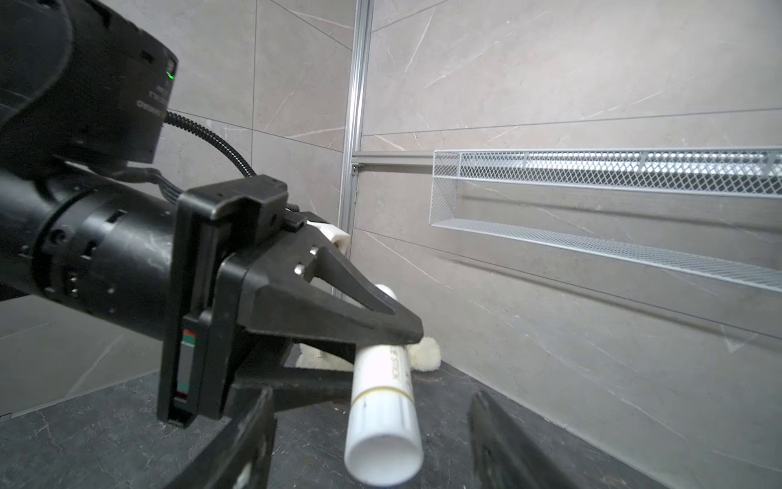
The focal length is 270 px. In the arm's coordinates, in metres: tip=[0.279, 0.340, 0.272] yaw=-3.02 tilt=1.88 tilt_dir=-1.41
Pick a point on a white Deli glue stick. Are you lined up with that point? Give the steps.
White Deli glue stick: pixel (384, 450)
Spot straight below the gripper: (370, 404)
Gap right in the image ≈ 0.005 m
Gap up in the image ≈ -0.008 m
Image right, in the arm's axes = (cos(yaw), sin(yaw)) = (cos(-3.02), sin(-3.02)) = (-0.993, -0.121)
Image up, in the arm's axes = (-sin(yaw), cos(yaw)) = (0.121, -0.993)
Move = gap right × image right + gap up × image up = 0.005 × (-0.993, -0.121) + (-0.008) × (0.121, -0.993) = (-0.006, 0.007) m
Target = tip + move = (0.279, 0.340) + (-0.006, 0.007) = (0.273, 0.347) m
Length of the move = √((-0.006)² + 0.007²) = 0.009 m
Lined up (within 0.02 m)? 0.009 < 0.02, so yes
